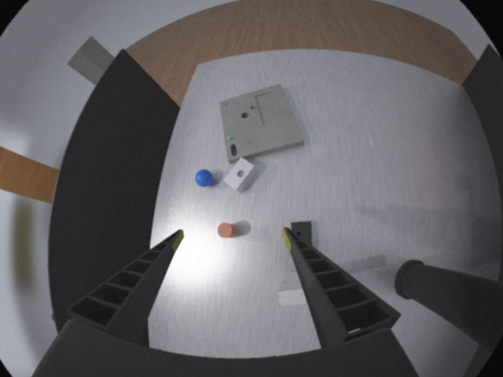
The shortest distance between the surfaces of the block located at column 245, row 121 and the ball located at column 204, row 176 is 4.8 cm.
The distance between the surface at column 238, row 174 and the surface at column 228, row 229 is 12.5 cm.
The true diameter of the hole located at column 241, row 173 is 1.7 cm.
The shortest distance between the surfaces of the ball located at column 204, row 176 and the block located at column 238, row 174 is 3.4 cm.
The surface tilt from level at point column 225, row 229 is 1 degree.
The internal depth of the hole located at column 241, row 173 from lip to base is 1.0 cm.
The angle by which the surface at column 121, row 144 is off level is 90 degrees.
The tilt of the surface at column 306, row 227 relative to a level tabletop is 0 degrees.
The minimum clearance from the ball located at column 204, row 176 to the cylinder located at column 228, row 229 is 10.1 cm.
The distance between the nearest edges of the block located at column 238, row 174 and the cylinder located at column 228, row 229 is 7.2 cm.
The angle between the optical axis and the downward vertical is 21 degrees.
